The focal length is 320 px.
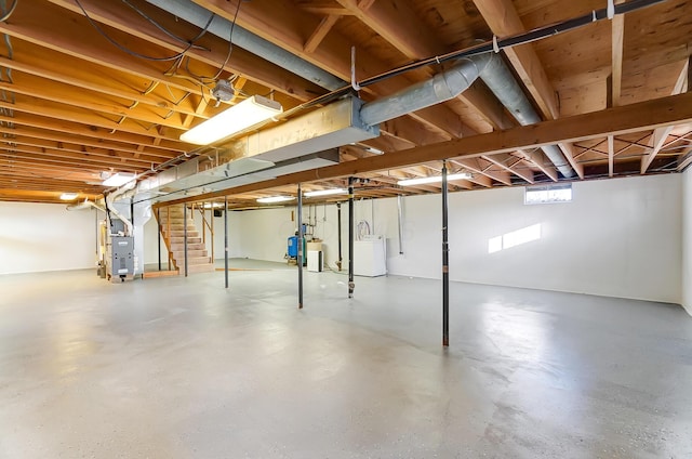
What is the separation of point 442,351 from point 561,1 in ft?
9.79

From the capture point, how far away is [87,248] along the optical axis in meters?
11.0

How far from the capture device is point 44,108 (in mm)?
2799

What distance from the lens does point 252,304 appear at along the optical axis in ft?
18.0

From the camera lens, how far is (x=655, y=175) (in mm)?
5496

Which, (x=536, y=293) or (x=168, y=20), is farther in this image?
(x=536, y=293)

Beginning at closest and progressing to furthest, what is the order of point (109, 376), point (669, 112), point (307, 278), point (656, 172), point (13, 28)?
1. point (13, 28)
2. point (669, 112)
3. point (109, 376)
4. point (656, 172)
5. point (307, 278)

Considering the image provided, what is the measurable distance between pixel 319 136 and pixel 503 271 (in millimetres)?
5995

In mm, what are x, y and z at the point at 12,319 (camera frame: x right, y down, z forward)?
(-4751, 1286, 4617)

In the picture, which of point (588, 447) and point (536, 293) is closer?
point (588, 447)

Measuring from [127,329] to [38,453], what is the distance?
2.50 metres

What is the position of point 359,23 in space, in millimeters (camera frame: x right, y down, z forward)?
(79, -1203, 1894)

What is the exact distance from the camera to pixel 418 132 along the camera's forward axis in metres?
3.66

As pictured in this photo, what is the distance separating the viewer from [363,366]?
9.84 feet

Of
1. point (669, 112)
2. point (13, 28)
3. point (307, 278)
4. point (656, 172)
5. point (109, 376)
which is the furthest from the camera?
point (307, 278)

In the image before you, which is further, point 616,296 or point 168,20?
point 616,296

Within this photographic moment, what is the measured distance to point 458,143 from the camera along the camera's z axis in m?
3.34

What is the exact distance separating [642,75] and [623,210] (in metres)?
4.32

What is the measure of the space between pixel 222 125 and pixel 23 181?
693cm

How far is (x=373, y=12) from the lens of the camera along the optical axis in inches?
60.7

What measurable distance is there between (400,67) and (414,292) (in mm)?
5101

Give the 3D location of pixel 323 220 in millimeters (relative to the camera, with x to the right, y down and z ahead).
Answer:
(-750, -311, 10969)

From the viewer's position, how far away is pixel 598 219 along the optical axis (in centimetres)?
601
